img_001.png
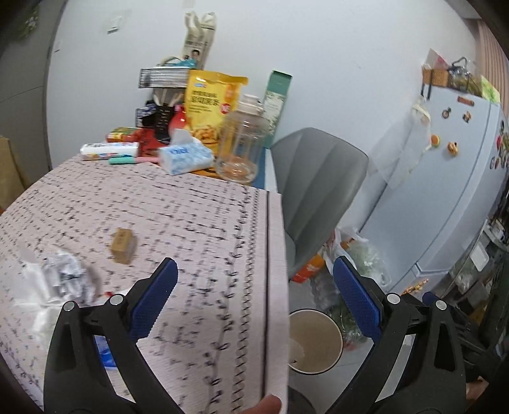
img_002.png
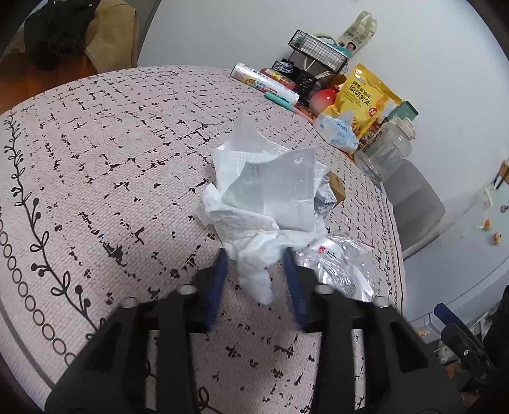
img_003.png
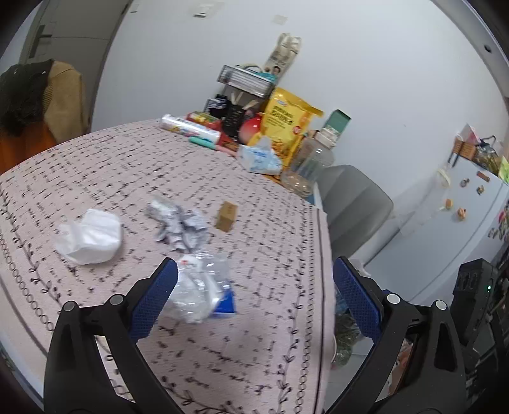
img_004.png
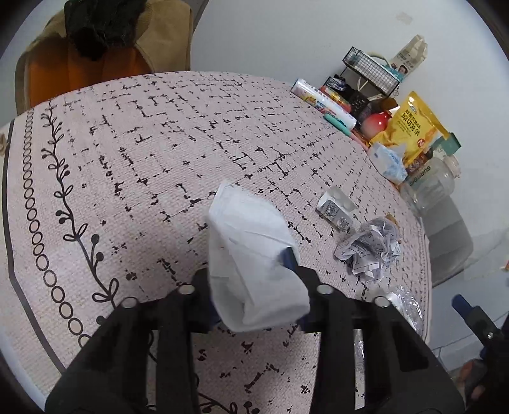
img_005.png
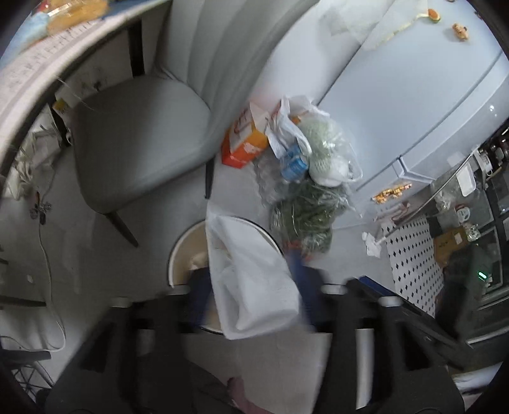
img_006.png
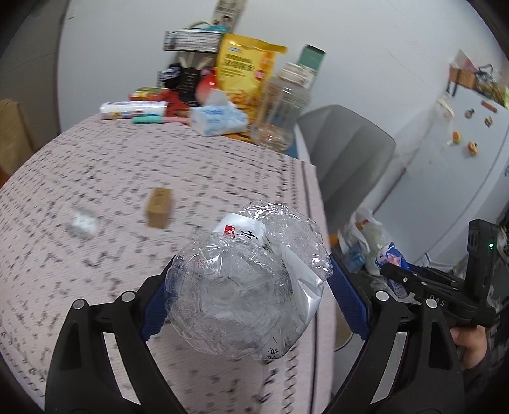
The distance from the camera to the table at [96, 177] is 0.253 meters.
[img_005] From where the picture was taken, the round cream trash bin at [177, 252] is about 0.348 meters away.
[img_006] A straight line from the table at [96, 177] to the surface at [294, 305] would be 0.349 meters long.
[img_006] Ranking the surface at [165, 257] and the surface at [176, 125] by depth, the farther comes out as the surface at [176, 125].
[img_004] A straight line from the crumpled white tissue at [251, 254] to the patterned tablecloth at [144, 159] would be 0.122 meters long.
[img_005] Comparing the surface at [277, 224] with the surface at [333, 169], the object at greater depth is the surface at [277, 224].
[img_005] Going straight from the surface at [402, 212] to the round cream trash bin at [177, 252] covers 1.370 meters.
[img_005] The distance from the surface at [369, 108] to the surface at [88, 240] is 1.256 meters.
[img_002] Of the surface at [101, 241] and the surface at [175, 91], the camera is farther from the surface at [175, 91].
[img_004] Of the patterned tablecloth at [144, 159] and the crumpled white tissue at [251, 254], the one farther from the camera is the patterned tablecloth.
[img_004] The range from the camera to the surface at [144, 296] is 0.091 meters.
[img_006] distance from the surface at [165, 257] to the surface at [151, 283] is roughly 0.138 meters
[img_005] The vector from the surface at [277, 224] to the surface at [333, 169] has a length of 0.343 meters.
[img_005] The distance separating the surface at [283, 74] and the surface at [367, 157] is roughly 0.499 meters.
